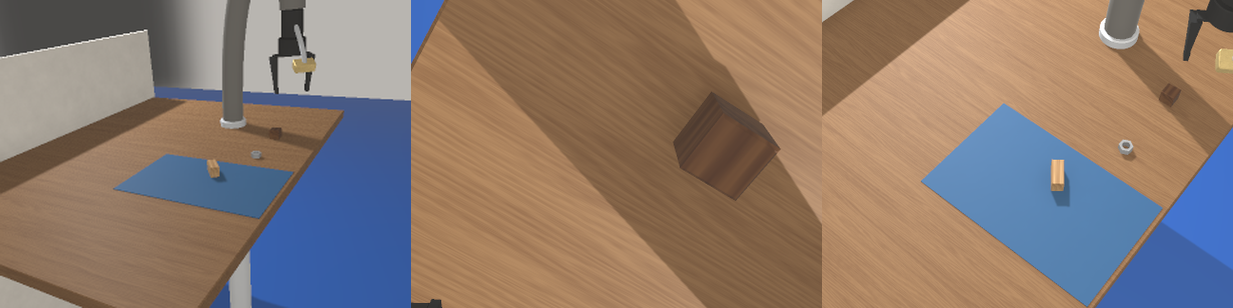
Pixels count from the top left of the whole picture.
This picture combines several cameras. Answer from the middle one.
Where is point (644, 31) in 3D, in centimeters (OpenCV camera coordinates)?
(1.3, -5.5, 22.7)

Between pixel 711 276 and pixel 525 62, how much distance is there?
15.6 cm

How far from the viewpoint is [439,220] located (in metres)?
0.270

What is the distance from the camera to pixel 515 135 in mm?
249

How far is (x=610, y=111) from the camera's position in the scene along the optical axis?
24.4 cm

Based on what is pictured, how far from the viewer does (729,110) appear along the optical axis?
0.740 feet

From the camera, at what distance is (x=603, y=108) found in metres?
0.243

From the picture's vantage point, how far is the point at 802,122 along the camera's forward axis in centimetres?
24.8

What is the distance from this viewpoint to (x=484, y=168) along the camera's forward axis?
25.6 cm

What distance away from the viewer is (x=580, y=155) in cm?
25.4

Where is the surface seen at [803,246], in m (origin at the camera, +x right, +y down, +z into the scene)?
(0.101, 0.050, 0.280)

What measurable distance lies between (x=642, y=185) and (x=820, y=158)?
0.293ft
